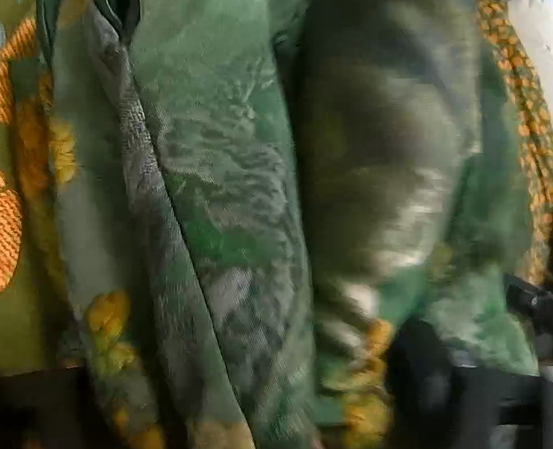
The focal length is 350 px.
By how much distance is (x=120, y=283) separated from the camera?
0.241ft

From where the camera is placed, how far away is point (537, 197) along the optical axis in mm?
1075

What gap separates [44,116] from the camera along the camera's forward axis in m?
0.086

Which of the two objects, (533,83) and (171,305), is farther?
(533,83)

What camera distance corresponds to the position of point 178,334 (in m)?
0.067

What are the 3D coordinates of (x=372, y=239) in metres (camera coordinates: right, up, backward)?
(0.021, -0.003, -0.074)

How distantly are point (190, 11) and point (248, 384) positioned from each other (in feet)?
0.264

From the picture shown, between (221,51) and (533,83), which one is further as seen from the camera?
(533,83)

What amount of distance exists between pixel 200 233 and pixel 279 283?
1.8 centimetres

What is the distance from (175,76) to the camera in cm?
6.7

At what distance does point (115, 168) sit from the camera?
0.076 metres

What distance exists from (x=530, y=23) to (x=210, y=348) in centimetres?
213.1

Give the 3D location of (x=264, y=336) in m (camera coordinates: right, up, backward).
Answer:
(-0.002, -0.022, -0.066)

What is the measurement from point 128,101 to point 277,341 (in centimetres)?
5.6

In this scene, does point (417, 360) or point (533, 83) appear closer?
point (417, 360)

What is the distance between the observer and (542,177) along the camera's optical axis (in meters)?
1.095

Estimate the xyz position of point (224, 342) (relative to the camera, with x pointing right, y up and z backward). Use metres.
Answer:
(-0.010, -0.023, -0.066)

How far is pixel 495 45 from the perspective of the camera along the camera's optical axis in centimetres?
115.8

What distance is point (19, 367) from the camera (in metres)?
0.074

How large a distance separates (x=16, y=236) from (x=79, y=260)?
3.1 centimetres
